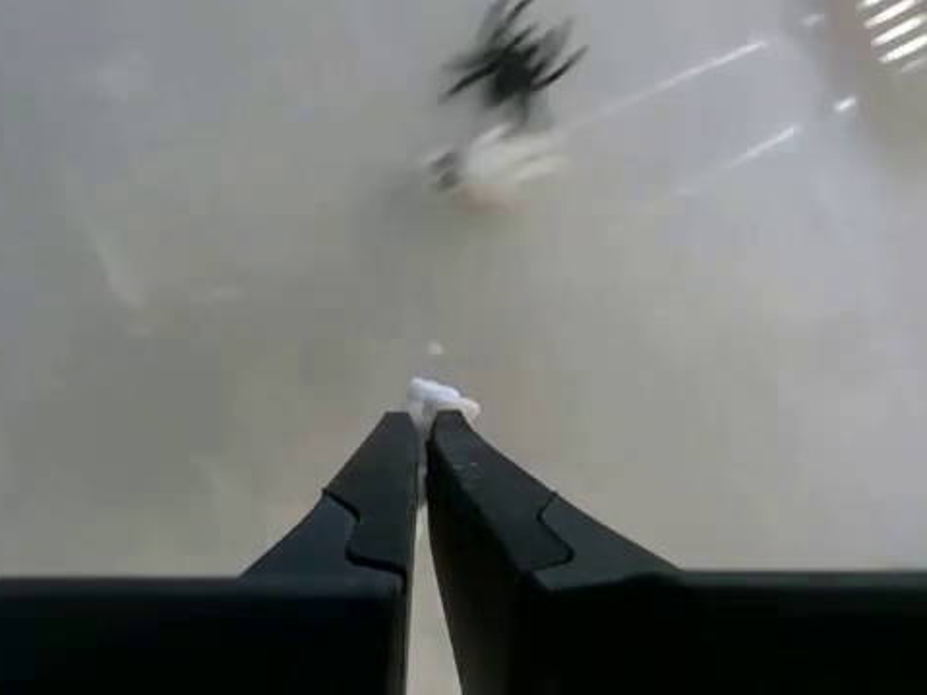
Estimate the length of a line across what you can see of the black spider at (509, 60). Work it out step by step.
Actual size ≈ 2.1 cm
Edge pixels: (478, 39), (549, 86)
Apparent size = √((549 - 478)² + (86 - 39)²) = 85 px
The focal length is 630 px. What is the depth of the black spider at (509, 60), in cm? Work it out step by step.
Distance = focal length · actual size / apparent size = 630 · 2.1 / 85 = 15.6 cm
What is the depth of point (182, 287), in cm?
14.9
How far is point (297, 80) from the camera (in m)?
0.151
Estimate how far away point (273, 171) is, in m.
0.151
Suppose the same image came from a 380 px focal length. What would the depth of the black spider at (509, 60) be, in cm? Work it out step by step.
Distance = focal length · actual size / apparent size = 380 · 2.1 / 85 = 9.4 cm
